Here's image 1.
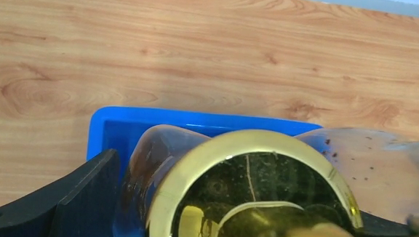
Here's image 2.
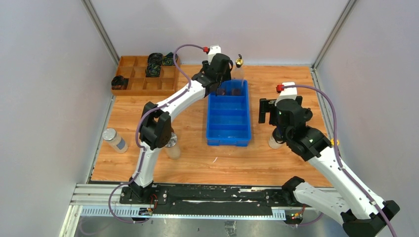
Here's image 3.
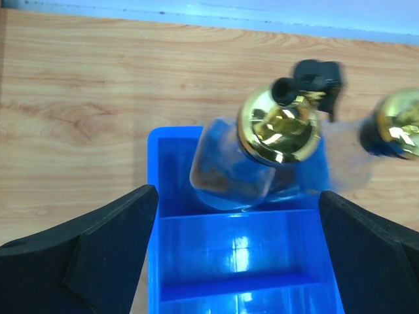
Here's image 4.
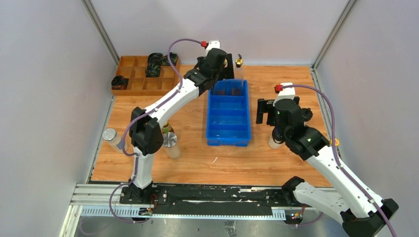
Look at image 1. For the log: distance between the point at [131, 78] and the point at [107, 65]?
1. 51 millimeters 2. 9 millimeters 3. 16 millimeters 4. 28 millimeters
4. 28 millimeters
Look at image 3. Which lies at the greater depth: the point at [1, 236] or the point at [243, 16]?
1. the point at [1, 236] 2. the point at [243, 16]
2. the point at [243, 16]
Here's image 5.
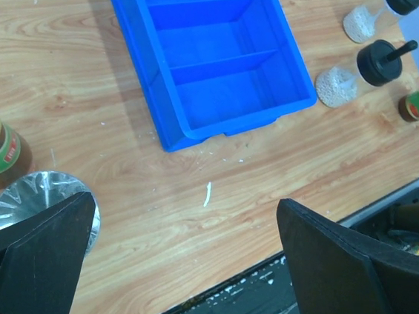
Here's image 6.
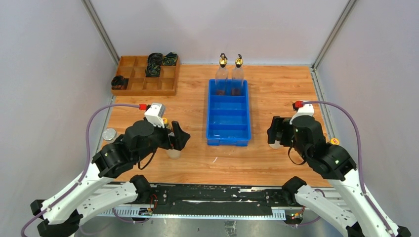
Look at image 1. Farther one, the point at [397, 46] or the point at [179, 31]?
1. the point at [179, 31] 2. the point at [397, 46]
2. the point at [397, 46]
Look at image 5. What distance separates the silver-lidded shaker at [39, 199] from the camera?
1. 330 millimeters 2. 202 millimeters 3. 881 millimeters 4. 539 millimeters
2. 202 millimeters
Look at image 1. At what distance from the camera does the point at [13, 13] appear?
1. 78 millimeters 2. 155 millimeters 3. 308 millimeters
3. 308 millimeters
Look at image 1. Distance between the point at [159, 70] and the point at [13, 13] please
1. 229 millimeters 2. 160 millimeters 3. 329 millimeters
2. 160 millimeters
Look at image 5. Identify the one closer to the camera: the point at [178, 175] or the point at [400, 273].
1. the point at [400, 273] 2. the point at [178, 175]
1. the point at [400, 273]
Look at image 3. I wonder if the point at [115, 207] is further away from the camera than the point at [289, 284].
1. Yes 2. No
2. No
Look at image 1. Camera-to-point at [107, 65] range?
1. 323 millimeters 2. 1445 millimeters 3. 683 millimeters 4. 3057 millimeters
1. 323 millimeters
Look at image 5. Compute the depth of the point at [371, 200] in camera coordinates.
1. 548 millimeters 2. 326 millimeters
1. 548 millimeters
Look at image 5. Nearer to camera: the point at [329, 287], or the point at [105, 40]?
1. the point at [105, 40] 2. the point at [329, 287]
2. the point at [329, 287]
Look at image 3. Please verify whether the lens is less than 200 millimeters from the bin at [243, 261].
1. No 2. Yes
1. No
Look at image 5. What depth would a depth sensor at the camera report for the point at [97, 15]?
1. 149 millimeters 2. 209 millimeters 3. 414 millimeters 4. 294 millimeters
3. 414 millimeters
